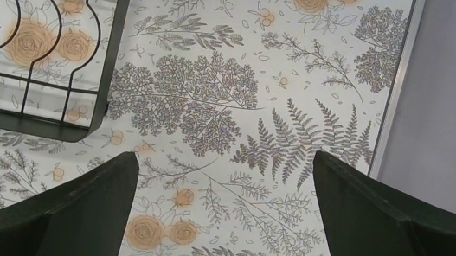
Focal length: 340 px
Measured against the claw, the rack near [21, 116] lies left.
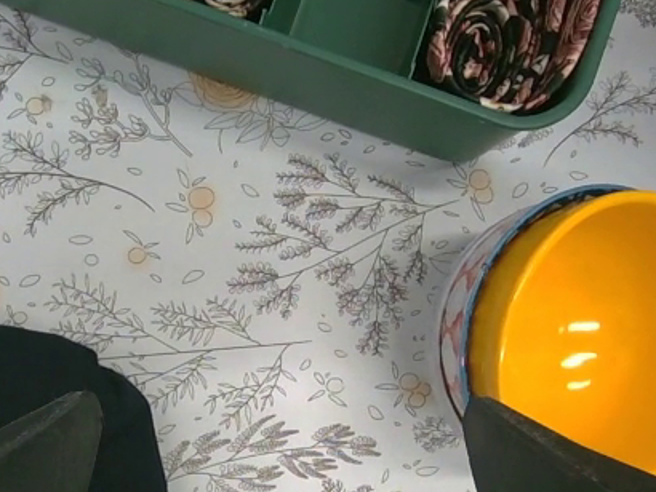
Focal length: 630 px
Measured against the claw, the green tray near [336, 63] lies right.
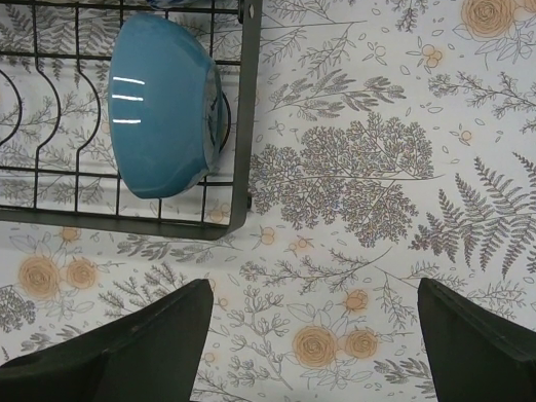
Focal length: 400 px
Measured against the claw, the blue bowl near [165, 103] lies left.
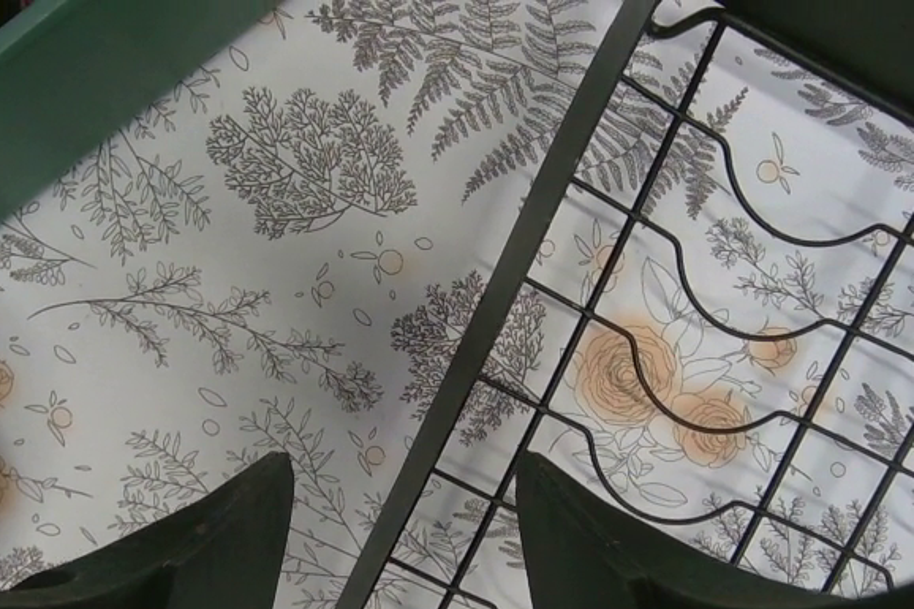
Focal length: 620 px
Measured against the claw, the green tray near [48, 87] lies left.
